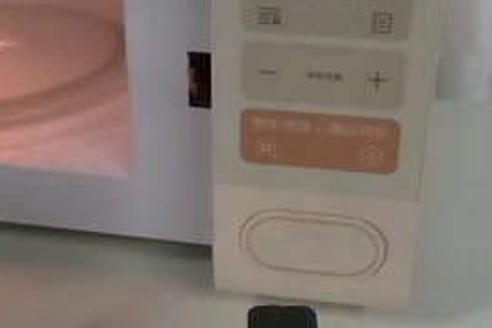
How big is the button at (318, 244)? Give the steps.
Real size: about 5.8 cm
Edge pixels: (240, 236), (386, 251)
Size in pixels = sqrt((386 - 240)^2 + (251 - 236)^2) = 147 px
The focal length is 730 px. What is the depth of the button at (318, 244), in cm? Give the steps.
Depth = focal length * real size / size in pixels = 730 * 5.8 / 147 = 28.8 cm
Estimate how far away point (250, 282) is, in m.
0.302
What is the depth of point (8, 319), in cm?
30.5
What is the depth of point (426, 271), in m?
0.339
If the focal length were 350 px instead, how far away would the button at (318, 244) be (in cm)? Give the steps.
Depth = focal length * real size / size in pixels = 350 * 5.8 / 147 = 13.8 cm
